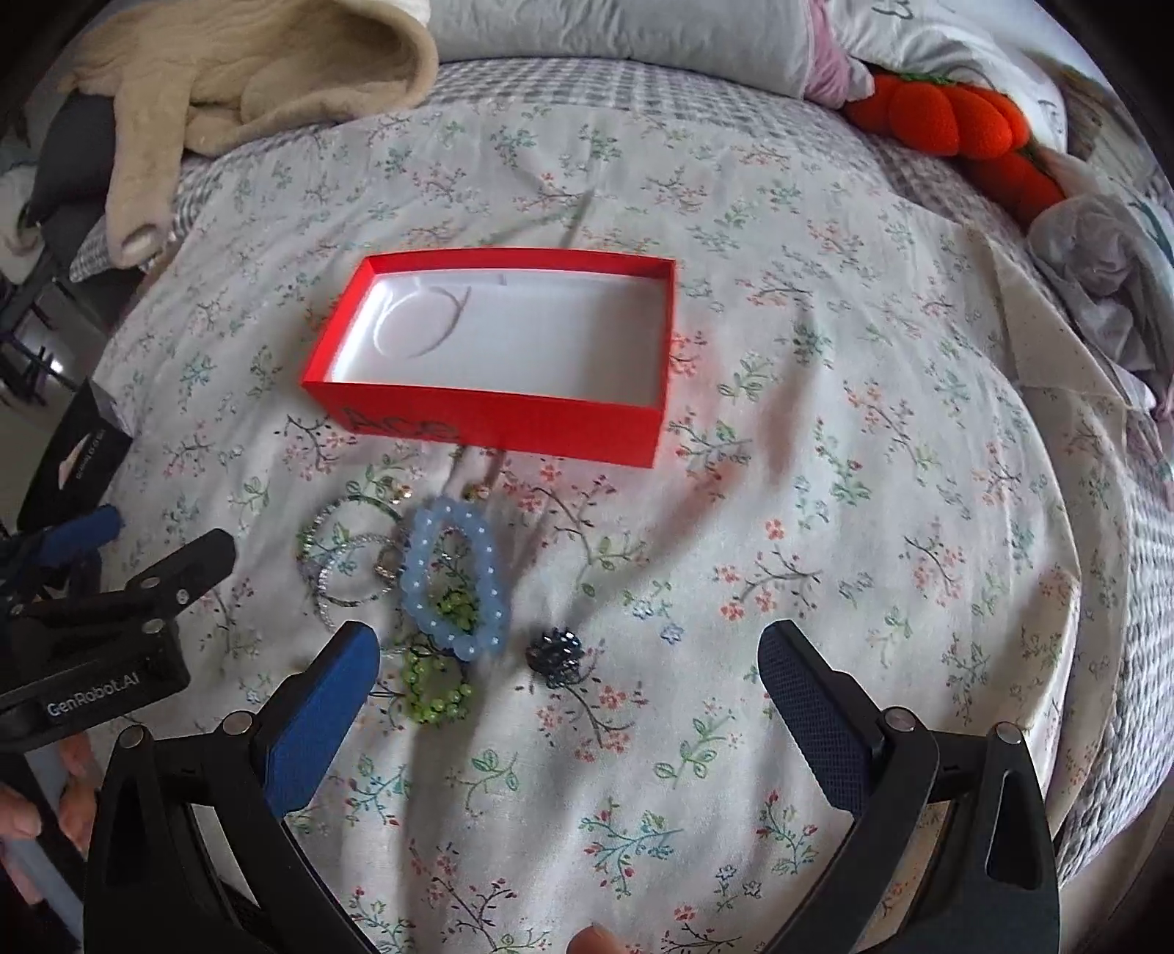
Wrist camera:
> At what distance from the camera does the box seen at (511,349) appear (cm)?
Maybe 21.4 cm.
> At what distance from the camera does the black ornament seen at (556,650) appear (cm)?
Maybe 18.5 cm.
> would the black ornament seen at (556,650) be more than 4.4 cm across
No.
